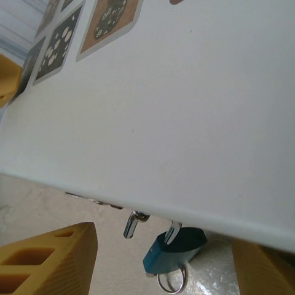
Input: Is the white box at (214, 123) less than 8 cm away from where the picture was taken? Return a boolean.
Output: True
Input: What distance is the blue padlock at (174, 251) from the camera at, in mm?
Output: The blue padlock at (174, 251) sits about 107 mm away.
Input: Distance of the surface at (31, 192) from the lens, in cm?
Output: The surface at (31, 192) sits about 31.9 cm away.
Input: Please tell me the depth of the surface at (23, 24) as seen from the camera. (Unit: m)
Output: Somewhere near 0.574 m.
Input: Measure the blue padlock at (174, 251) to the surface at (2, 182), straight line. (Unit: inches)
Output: roughly 16.4 in
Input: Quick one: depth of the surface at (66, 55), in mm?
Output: The depth is 108 mm.
